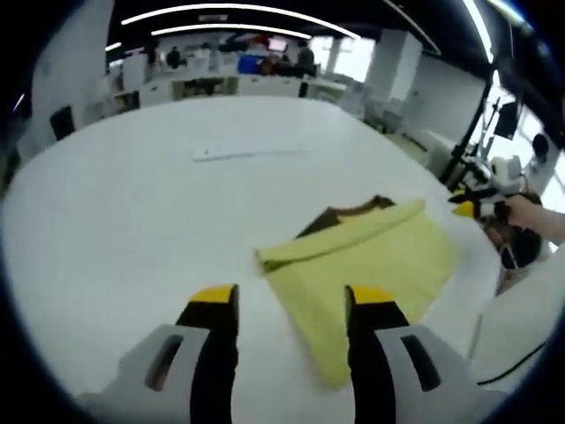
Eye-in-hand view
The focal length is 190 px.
does the camera sit more than 26 centimeters from the spot at pixel [151, 273]
Write 1 for yes and 0 for no. -> 0
Estimate the distance that separates the spot at pixel [151, 273] and the spot at pixel [209, 147]. (Unit: centimeters) -> 29.9 centimeters
What's the depth to the spot at pixel [395, 70]? (Unit: centimeters) -> 263.0 centimeters
The spot at pixel [337, 260] is how far from the spot at pixel [300, 331]? (Unit: centimeters) -> 10.2 centimeters
I'm trying to tell which is farther from the camera, the spot at pixel [337, 260] or the spot at pixel [390, 80]. -> The spot at pixel [390, 80]
what depth is the spot at pixel [257, 213] at
(Unit: centimeters) -> 26.7 centimeters
